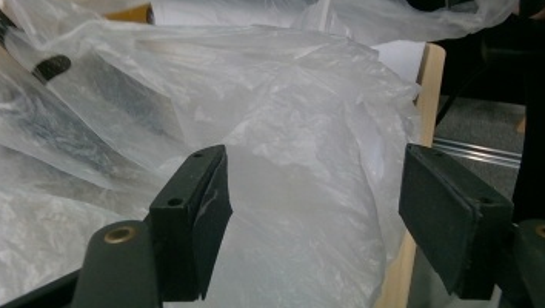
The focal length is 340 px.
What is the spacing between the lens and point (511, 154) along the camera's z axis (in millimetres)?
1265

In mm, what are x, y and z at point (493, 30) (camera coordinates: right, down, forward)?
(236, -132, 343)

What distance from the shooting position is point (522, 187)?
44.1cm

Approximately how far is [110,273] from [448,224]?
7.2cm

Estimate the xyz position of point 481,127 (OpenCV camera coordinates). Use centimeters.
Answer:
(89.5, -11.6, 139.4)

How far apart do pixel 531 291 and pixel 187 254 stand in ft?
0.215

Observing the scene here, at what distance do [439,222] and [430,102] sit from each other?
31.3 centimetres

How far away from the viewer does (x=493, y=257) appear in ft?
0.229

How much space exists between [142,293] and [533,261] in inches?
2.70

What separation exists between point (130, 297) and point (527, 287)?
0.069m

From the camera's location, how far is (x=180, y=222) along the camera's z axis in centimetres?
7.2

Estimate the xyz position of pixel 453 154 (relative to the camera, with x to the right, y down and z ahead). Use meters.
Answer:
(0.706, 0.003, 1.276)

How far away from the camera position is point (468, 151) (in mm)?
1285

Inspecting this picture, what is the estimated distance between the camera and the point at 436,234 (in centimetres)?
8.2

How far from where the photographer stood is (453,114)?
1460 millimetres

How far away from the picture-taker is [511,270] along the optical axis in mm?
64

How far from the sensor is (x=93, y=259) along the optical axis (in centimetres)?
6.5
